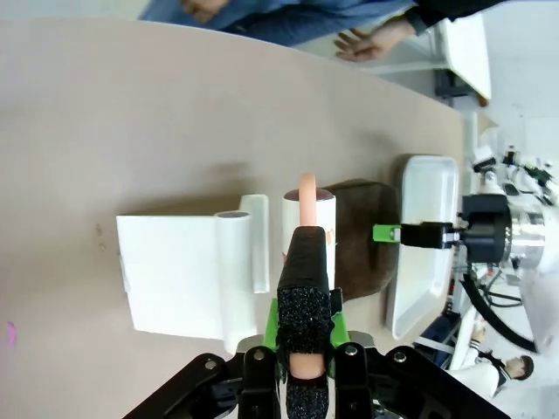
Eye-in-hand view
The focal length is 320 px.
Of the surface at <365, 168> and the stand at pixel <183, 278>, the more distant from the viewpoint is the surface at <365, 168>.
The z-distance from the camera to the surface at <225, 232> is 8.1 in.
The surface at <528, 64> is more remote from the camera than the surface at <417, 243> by 78.7 in.
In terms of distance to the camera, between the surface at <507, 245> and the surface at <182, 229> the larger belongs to the surface at <507, 245>.
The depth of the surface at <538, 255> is 11.7 in.
